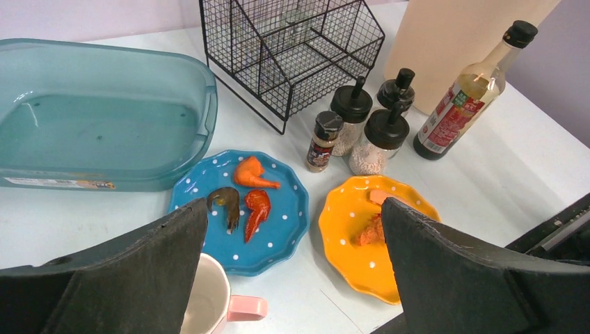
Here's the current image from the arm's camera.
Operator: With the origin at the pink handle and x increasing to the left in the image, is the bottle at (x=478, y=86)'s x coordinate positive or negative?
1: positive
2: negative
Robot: 2: negative
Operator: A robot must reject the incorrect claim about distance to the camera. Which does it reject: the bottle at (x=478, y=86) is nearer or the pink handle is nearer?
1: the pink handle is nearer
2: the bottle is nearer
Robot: 2: the bottle is nearer
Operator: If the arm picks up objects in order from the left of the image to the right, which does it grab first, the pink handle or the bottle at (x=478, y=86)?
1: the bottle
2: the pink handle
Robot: 2: the pink handle
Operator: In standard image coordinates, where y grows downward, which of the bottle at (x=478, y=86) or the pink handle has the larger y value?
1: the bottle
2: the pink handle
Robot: 2: the pink handle
